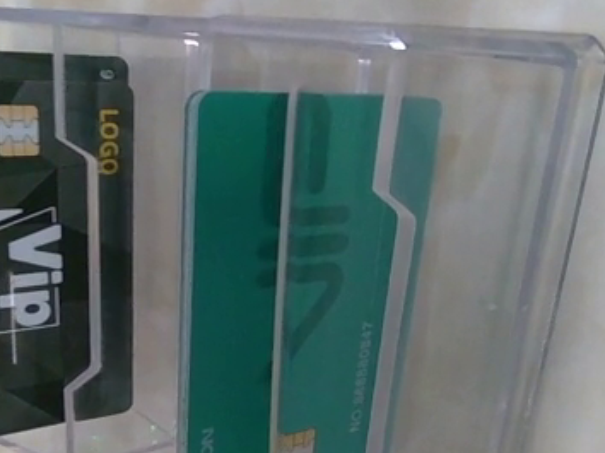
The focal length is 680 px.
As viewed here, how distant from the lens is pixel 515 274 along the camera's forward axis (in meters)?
0.140

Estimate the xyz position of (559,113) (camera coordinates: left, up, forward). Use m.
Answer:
(-0.048, 0.021, 0.130)

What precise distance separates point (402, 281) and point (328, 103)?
4.4 cm

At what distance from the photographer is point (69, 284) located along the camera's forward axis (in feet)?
0.518

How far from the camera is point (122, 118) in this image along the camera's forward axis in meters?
0.154

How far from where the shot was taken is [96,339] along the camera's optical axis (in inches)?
6.51

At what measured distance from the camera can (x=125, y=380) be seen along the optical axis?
173 millimetres

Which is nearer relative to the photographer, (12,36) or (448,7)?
(448,7)

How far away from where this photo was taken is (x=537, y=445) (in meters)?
0.144

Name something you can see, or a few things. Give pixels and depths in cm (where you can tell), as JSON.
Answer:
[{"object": "clear tray", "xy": [554, 269]}, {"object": "thin credit card", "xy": [284, 286], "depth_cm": 12.5}, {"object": "teal card", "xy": [221, 286], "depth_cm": 11.8}]

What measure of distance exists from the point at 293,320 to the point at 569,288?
0.055 metres

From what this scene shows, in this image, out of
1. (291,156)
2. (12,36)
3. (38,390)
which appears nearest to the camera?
(291,156)

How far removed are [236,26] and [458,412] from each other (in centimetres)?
10.6

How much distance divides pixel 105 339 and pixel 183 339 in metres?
0.056

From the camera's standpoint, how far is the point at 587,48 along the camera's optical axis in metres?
0.126

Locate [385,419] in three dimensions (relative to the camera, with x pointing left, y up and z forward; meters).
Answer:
(-0.019, -0.045, 0.154)

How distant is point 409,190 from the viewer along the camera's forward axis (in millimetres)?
139

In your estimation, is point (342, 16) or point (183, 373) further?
point (342, 16)
